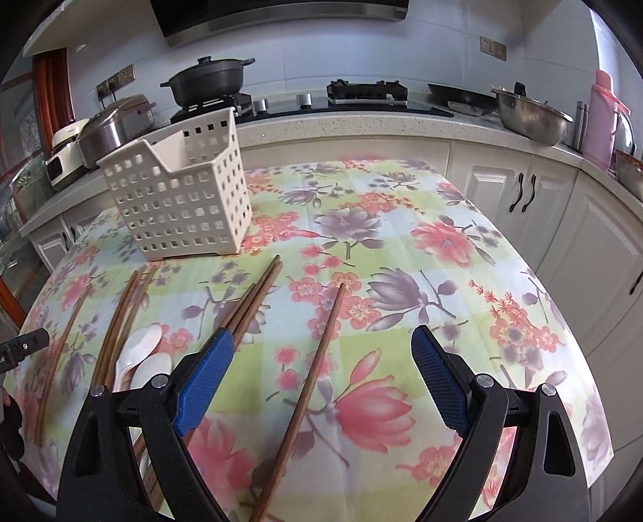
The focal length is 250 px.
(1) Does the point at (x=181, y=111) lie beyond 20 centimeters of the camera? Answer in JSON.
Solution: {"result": true}
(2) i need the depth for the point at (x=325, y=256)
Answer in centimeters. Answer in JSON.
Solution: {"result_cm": 25.2}
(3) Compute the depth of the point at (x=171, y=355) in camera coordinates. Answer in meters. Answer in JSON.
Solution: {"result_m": 0.172}
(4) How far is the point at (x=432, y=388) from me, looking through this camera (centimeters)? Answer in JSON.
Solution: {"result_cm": 8.7}
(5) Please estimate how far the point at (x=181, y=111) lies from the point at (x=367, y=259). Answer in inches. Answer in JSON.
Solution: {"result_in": 28.3}
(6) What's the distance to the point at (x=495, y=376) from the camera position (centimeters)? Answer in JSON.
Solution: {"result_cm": 14.0}
